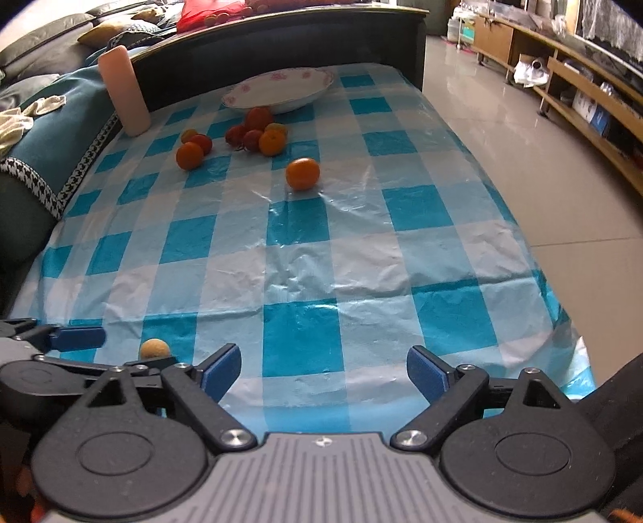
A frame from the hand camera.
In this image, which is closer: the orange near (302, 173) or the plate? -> orange
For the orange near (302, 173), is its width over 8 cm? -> no
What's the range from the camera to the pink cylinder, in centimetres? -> 31.9
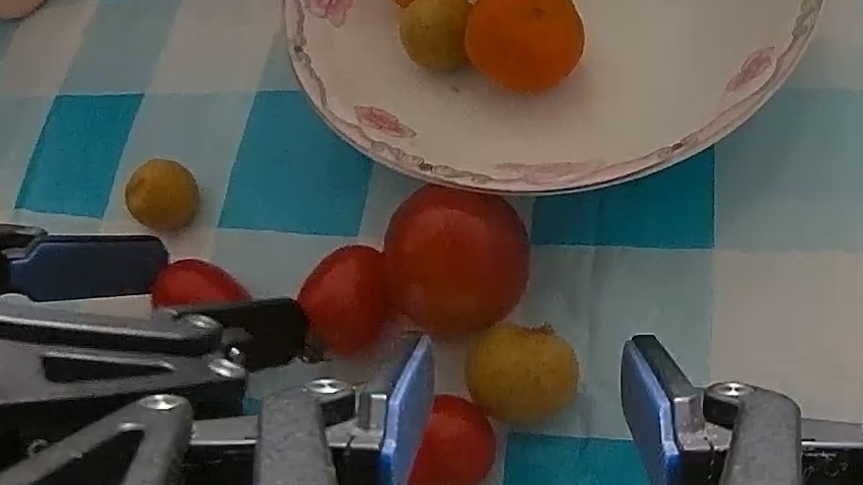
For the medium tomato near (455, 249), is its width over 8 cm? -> no
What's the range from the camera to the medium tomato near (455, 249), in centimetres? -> 19.7
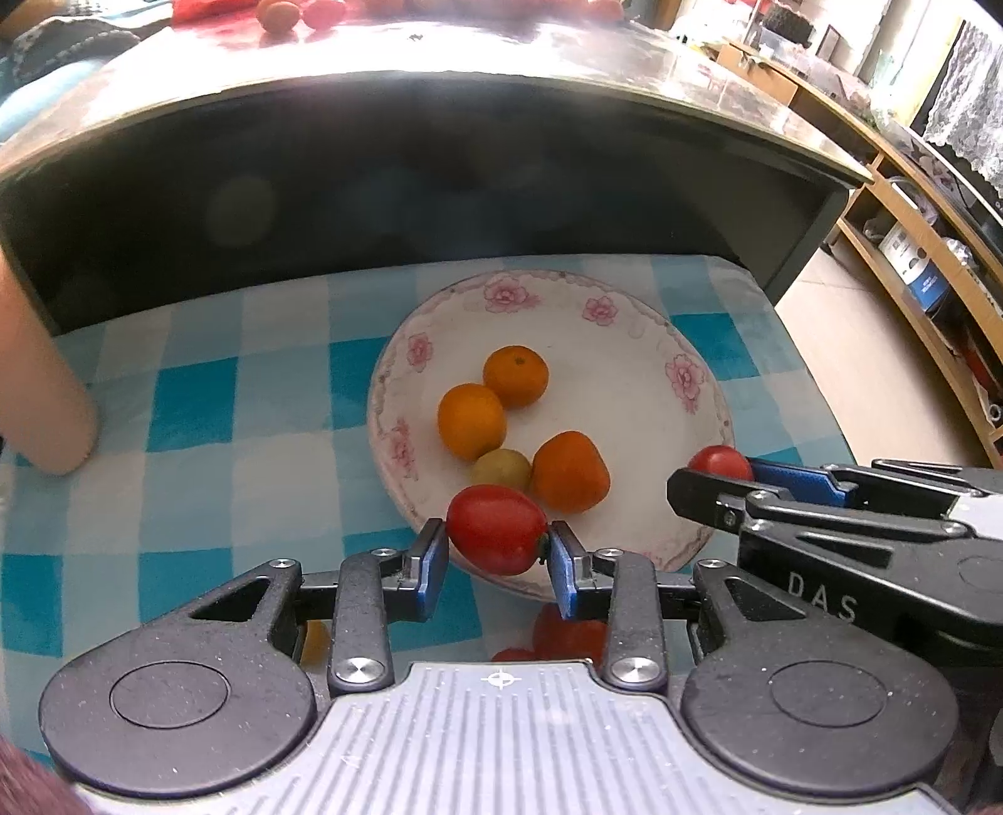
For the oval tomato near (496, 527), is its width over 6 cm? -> no
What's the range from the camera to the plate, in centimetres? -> 26.2
